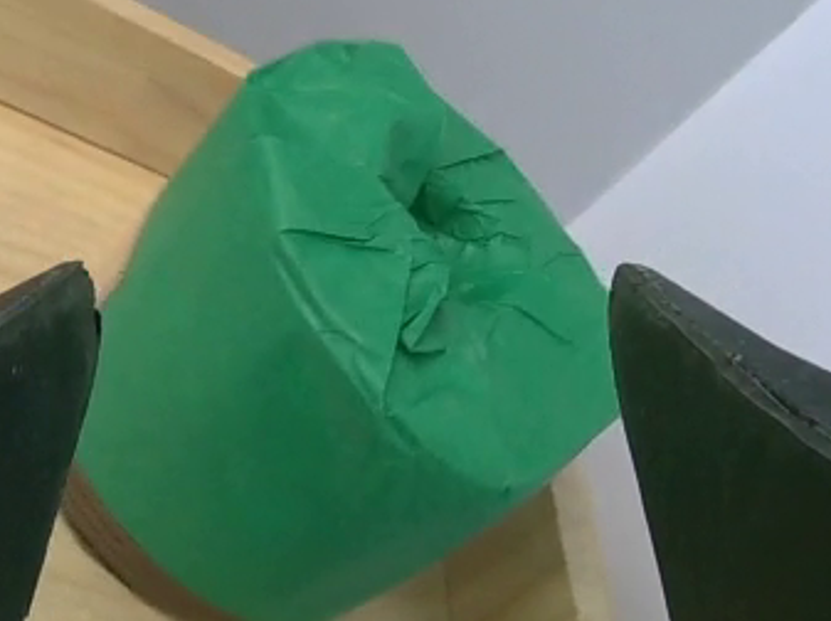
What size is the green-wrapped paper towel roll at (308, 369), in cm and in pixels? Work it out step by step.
True span ≈ 13.8 cm
Edges: (115, 563), (512, 166)
Span in the image = √((512 − 115)² + (563 − 166)²) = 561 px
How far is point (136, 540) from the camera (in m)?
0.226
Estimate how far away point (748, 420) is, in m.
0.091
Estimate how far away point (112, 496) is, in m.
0.227
